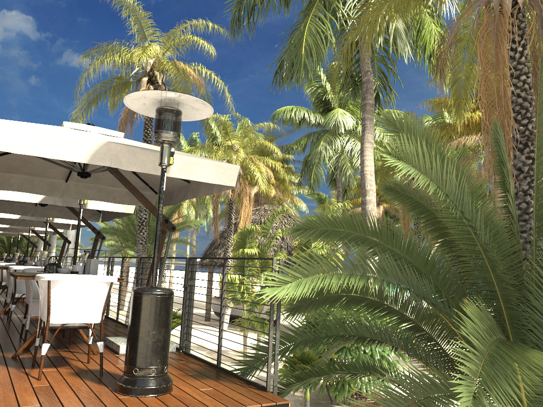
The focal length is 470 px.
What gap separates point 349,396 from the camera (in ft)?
30.1

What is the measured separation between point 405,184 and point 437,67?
273 centimetres

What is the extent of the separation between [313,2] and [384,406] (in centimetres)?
1169

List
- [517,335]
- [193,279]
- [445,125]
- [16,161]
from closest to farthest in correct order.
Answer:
[517,335] → [193,279] → [16,161] → [445,125]

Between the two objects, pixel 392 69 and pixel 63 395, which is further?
pixel 392 69

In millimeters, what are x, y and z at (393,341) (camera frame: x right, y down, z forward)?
(1110, 1331, 4271)

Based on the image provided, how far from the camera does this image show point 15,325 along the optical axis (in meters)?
6.27

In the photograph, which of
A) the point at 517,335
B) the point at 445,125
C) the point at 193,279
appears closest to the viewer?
the point at 517,335

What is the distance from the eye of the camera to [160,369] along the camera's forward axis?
10.9ft

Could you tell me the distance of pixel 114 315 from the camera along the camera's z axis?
82.3ft

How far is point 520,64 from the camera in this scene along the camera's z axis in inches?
264

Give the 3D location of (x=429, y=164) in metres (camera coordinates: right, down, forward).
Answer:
(1.21, -0.23, 3.60)

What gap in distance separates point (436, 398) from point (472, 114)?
14153mm

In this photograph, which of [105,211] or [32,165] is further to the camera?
[105,211]

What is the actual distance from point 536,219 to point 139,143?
3.77 m

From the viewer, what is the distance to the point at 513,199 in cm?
481

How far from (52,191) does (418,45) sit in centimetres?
1121

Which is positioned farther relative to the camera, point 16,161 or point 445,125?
point 445,125

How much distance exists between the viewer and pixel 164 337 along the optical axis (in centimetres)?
336

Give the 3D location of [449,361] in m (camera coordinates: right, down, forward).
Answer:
(1.74, 1.63, 4.59)

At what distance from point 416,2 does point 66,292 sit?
22.2 ft

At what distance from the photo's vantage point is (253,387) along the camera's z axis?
3.60 metres

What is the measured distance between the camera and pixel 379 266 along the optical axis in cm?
393
